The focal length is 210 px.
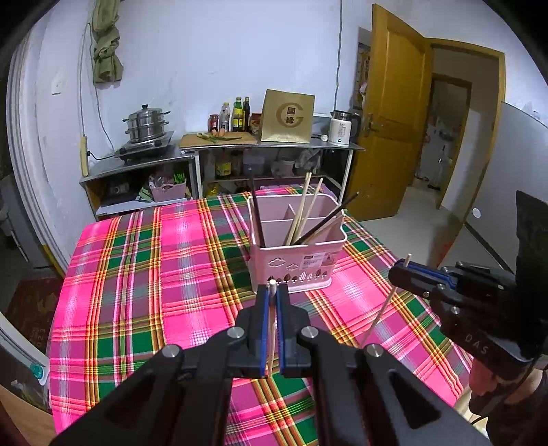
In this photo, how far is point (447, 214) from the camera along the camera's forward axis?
228.1 cm

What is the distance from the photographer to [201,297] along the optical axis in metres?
0.339

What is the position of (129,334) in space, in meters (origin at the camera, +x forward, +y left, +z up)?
(0.257, 0.229, -0.160)

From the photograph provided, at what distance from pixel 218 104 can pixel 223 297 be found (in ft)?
4.625

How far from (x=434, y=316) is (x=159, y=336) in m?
0.508

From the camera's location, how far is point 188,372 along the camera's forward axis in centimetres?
6.2

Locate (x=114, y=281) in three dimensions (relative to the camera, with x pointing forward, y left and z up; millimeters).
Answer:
(333, 315, -93)

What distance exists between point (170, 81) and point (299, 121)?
95.1 centimetres

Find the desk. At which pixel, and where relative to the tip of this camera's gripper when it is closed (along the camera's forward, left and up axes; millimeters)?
[137, 274], offset (226, 267, -44)

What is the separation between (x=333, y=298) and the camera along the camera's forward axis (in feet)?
1.155

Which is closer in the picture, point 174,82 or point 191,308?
point 191,308

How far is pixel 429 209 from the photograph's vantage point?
7.583 ft

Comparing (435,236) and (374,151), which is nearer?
(374,151)

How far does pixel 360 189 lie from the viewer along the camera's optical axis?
159.4 centimetres

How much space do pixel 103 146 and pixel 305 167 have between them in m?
1.540

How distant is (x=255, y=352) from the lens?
0.240 ft

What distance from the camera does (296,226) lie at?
0.326 metres

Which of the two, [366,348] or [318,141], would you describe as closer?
[366,348]
